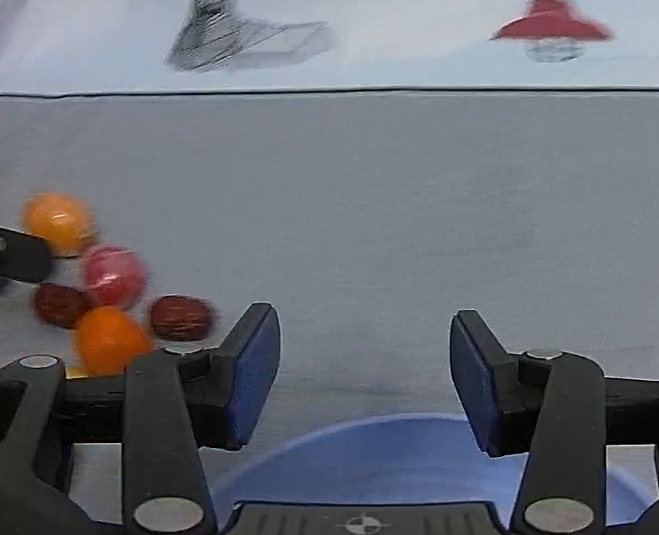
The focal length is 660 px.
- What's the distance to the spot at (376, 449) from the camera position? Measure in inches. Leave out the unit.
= 9.5
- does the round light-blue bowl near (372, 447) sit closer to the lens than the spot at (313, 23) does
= Yes
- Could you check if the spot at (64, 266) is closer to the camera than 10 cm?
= No
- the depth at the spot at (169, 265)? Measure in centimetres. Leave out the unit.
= 33.8
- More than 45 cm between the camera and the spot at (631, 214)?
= No
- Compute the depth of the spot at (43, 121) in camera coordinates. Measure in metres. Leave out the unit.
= 0.436
